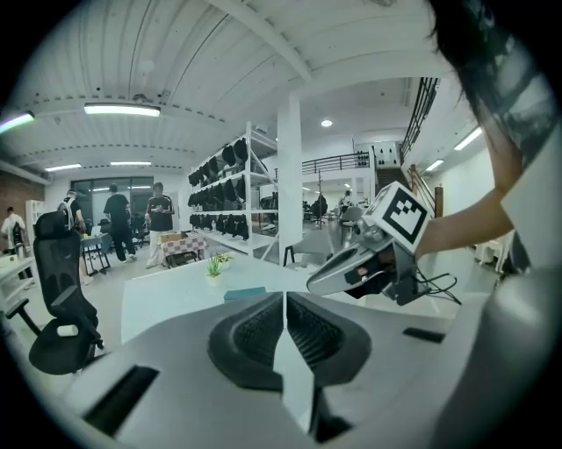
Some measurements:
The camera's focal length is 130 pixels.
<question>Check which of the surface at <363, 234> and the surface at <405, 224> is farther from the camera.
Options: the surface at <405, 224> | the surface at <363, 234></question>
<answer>the surface at <363, 234></answer>
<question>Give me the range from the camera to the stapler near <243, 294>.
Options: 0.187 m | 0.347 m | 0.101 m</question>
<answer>0.347 m</answer>
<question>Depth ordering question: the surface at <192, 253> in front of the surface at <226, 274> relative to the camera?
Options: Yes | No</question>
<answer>No</answer>
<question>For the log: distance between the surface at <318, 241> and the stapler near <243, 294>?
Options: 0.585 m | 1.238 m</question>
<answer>1.238 m</answer>
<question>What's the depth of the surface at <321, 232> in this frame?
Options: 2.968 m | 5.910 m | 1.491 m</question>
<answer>1.491 m</answer>
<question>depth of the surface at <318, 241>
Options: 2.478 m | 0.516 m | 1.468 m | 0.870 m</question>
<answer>1.468 m</answer>
